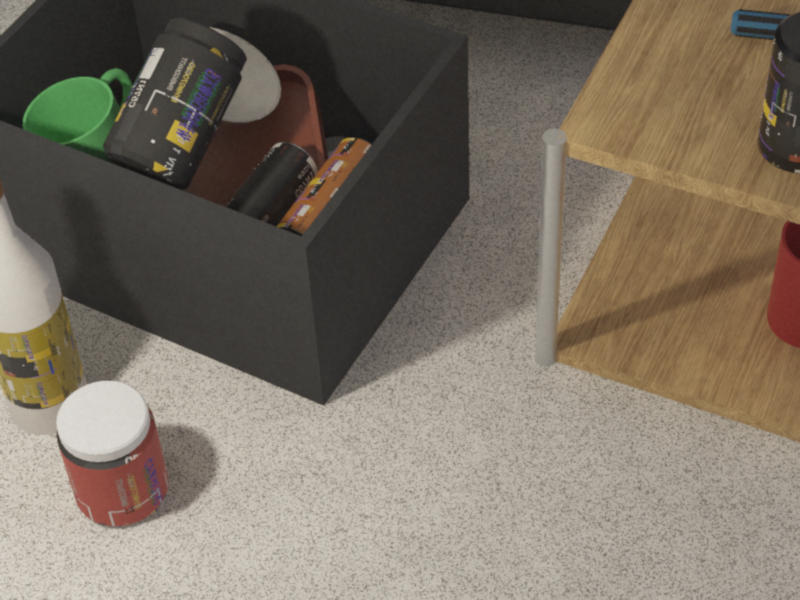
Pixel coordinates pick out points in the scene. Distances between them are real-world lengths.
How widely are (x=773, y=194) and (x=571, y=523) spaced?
13.87 inches

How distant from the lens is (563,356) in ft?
5.50

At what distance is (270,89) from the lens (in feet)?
5.73

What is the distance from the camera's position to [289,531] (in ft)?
5.17

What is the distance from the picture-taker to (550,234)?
5.068 ft

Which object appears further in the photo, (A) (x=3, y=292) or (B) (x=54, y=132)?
(B) (x=54, y=132)

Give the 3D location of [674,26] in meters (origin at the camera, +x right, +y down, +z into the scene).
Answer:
(0.240, -0.239, 1.553)

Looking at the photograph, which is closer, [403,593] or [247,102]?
[403,593]

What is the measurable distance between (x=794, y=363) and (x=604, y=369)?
0.18m

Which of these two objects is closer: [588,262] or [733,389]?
[733,389]

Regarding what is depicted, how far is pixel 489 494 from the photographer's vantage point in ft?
5.23

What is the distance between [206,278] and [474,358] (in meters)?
0.27

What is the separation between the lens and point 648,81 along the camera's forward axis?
150.8 centimetres

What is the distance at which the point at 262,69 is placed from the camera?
176.1 cm

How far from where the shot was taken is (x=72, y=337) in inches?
63.29

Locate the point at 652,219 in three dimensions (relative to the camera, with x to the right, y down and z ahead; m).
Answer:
(0.253, -0.081, 1.779)

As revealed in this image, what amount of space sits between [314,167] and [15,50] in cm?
30.9

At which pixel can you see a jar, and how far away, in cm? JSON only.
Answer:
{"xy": [176, 103], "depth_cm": 158.6}
